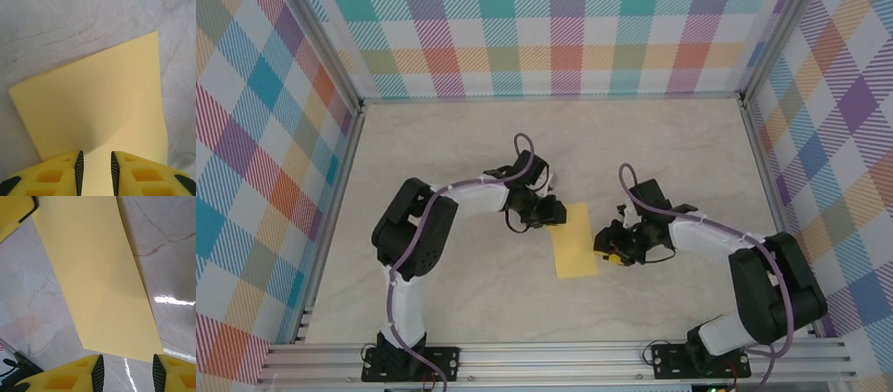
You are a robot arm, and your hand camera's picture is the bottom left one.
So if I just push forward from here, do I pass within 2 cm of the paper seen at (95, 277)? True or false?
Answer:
False
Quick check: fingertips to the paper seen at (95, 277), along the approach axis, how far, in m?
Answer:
0.062 m more.
